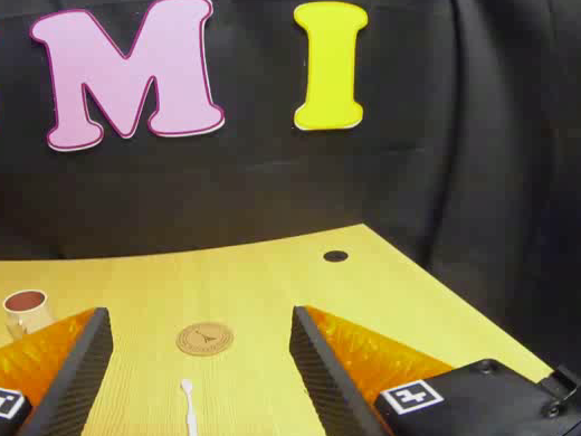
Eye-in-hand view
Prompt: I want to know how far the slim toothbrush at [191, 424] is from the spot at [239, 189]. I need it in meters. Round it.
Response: about 0.55 metres

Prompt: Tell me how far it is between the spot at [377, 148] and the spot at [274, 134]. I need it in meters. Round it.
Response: about 0.26 metres

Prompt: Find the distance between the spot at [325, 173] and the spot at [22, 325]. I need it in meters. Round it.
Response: about 0.68 metres

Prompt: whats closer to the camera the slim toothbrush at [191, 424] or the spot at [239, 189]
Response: the slim toothbrush at [191, 424]

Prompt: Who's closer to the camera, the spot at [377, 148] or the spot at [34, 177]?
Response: the spot at [34, 177]

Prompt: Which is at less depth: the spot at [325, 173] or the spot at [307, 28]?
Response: the spot at [307, 28]

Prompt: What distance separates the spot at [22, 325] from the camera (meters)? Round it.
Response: about 0.39 metres

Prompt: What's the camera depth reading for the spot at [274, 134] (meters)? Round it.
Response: about 0.73 metres

